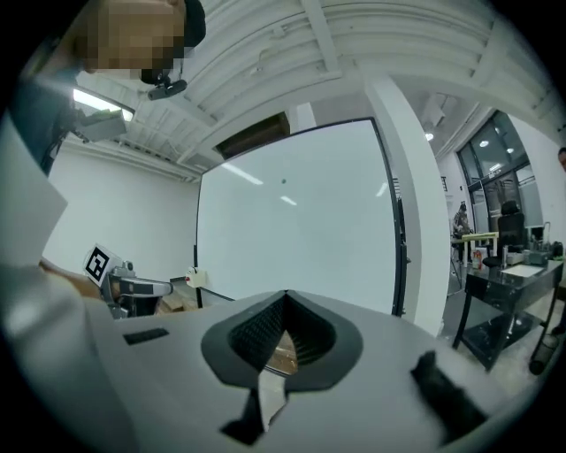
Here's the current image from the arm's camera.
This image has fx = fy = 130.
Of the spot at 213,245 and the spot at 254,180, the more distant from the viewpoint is the spot at 213,245.
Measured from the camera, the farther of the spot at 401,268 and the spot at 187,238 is the spot at 187,238.
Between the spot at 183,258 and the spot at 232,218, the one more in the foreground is the spot at 232,218.
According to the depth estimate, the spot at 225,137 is 162.1cm from the camera.
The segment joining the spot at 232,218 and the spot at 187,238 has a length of 264.6cm.
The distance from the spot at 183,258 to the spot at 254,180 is 286.2cm.
